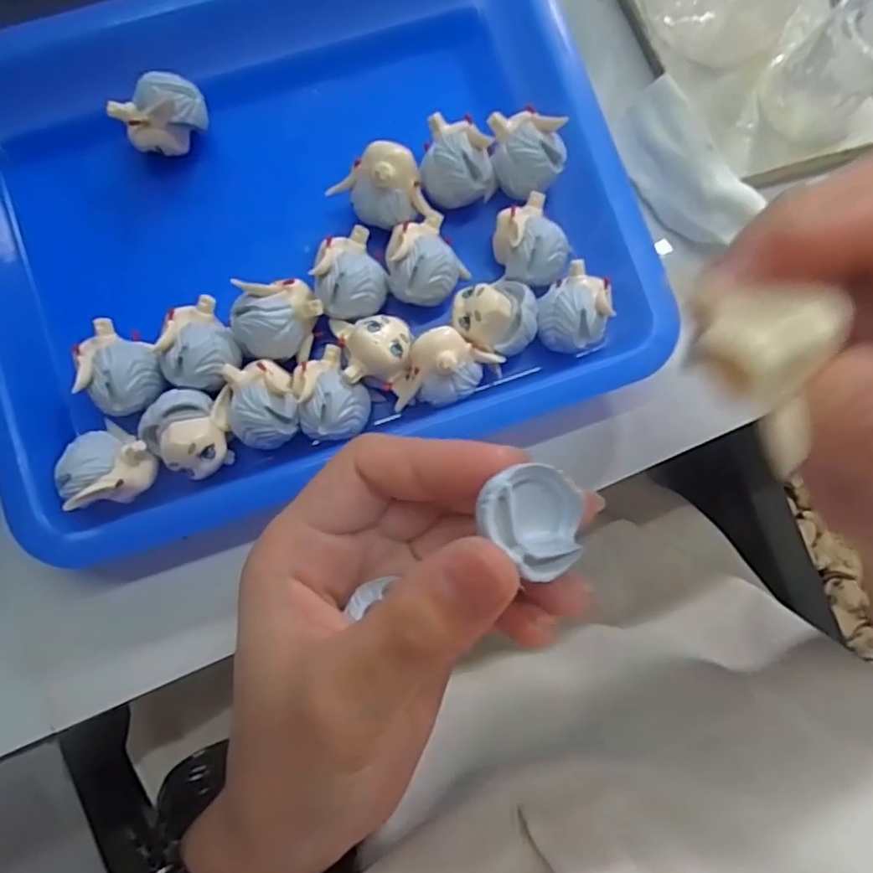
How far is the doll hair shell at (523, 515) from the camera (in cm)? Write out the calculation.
Opposite edges: (532, 462), (533, 583)
Real size ≈ 2.6 cm
Size in the image = √((533 - 532)² + (583 - 462)²) = 121 px
Focal length ≈ 620 px
Distance from the camera = focal length · real size / size in the image = 620 · 2.6 / 121 = 13.3 cm
